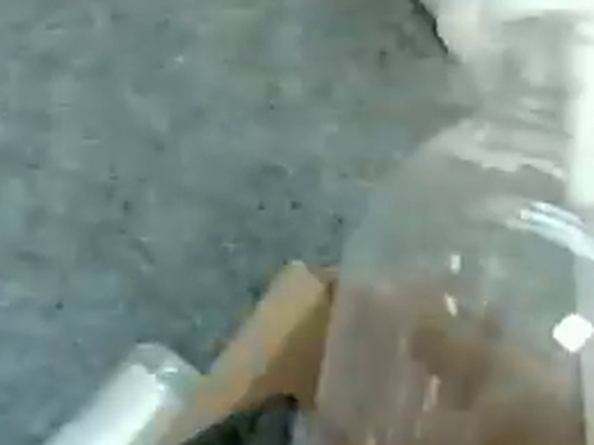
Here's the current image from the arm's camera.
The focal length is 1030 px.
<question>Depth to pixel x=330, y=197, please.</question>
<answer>185 mm</answer>
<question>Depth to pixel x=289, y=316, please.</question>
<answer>135 mm</answer>
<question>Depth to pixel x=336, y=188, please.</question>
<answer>186 mm</answer>
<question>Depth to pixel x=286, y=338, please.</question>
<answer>135 mm</answer>
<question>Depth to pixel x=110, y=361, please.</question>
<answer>173 mm</answer>
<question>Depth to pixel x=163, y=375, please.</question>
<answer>157 mm</answer>
